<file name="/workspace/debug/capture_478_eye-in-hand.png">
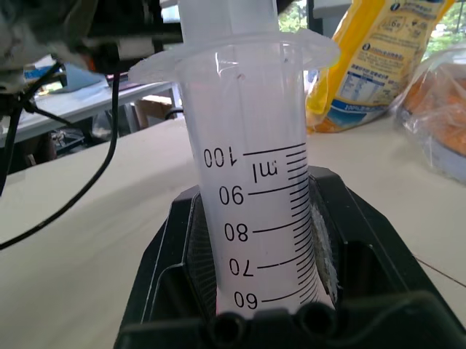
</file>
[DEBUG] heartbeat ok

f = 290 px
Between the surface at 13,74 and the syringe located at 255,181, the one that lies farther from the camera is the surface at 13,74.
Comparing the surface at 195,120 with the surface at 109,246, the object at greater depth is the surface at 109,246.
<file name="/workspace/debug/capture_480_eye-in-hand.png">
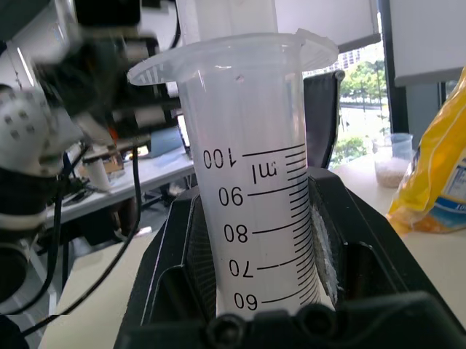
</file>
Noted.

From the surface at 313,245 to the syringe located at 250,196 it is 3 cm.
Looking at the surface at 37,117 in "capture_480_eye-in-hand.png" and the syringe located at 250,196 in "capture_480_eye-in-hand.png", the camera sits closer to the syringe located at 250,196 in "capture_480_eye-in-hand.png".
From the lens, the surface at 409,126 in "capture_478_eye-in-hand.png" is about 31 cm away.
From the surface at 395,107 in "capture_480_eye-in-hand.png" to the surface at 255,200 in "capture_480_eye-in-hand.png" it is 96 cm.
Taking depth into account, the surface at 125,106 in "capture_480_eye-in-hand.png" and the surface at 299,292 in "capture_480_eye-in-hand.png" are 12 cm apart.
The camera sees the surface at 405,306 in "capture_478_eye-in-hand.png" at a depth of 6 cm.
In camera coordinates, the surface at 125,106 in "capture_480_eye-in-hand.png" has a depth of 14 cm.
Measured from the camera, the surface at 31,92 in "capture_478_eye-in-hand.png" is 23 cm away.
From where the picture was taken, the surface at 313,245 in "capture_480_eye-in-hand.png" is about 9 cm away.
